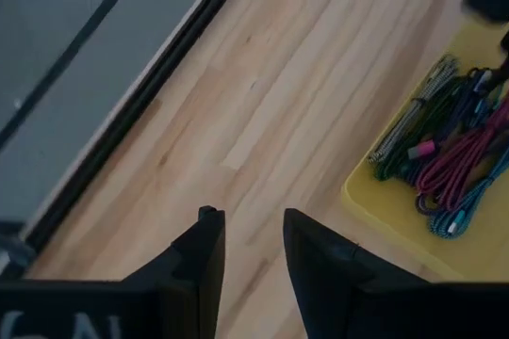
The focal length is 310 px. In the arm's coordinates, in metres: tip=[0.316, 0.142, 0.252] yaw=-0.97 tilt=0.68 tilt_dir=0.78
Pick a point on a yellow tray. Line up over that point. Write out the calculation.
Yellow tray: at (487, 255)
Where the gripper would land: (271, 258)
Gap right in the picture: about 0.233 m
Gap up in the picture: about 0.000 m
Picture right, in the arm's axes = (cos(yaw), sin(yaw)) = (cos(-0.97), sin(-0.97)) = (0.565, -0.825)
Picture up, in the arm's axes = (-sin(yaw), cos(yaw)) = (0.825, 0.565)
Move = gap right * picture right + gap up * picture up = 0.233 * (0.565, -0.825) + 0.000 * (0.825, 0.565) = (0.132, -0.192) m
Goal = tip + move = (0.316, 0.142) + (0.132, -0.192) = (0.448, -0.050) m
Length of the move = sqrt(0.132^2 + (-0.192)^2) = 0.233 m
Lined up before the move (within 0.02 m)? 0.233 >= 0.02, so no
